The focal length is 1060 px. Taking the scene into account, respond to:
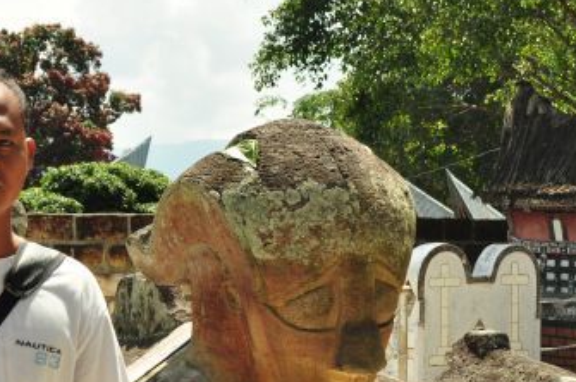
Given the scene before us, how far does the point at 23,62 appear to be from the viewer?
1065 inches

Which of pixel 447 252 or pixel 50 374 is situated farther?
pixel 447 252

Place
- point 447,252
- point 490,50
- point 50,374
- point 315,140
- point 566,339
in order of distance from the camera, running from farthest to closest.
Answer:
point 490,50 > point 566,339 > point 447,252 > point 315,140 > point 50,374

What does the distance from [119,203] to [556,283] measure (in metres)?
5.55

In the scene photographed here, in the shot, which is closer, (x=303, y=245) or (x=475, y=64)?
(x=303, y=245)

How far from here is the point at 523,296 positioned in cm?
874

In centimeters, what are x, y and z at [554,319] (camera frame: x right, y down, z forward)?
(254, 122, 990)

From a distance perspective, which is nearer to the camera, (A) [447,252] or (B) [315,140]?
(B) [315,140]

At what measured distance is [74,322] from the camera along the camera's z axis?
2.23 meters

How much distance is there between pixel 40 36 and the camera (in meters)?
27.8

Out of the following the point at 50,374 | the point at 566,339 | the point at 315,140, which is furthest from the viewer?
the point at 566,339

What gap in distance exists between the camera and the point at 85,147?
87.8ft

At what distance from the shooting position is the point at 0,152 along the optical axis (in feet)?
7.26

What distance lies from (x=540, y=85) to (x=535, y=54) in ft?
1.43

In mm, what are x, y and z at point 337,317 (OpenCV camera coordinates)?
(116, 295, 2474)

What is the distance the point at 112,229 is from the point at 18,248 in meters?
6.60

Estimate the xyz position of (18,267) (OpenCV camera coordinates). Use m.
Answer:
(-0.54, 0.16, 2.21)

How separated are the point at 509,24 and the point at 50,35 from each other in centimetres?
1723

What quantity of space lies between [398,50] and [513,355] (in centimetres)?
847

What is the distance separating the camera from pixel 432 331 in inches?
318

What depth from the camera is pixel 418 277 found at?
8.02 meters

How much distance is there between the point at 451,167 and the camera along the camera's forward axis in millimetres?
18578

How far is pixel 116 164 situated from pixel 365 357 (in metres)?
12.2
